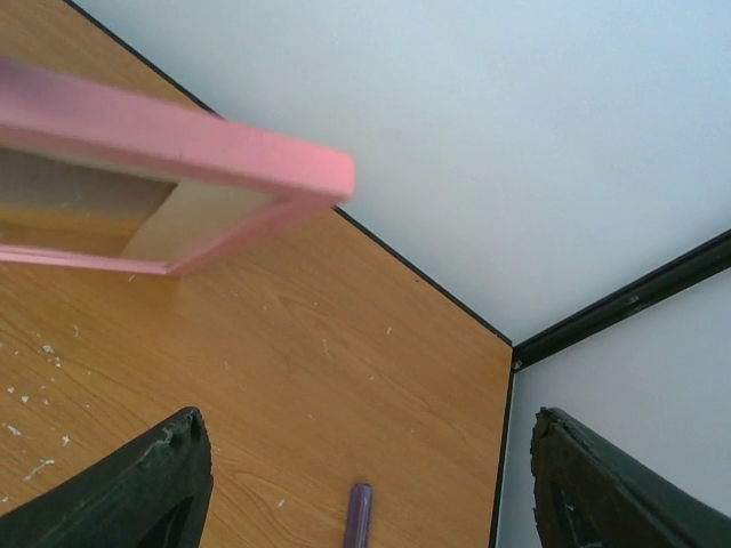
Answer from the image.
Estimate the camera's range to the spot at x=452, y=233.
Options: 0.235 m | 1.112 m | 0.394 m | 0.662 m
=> 0.662 m
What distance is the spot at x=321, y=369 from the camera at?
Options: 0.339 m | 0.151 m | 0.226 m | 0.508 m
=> 0.508 m
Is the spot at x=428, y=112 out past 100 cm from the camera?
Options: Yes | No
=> No
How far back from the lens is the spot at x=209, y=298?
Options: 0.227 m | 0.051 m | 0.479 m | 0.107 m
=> 0.479 m
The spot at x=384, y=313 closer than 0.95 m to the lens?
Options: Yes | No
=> Yes
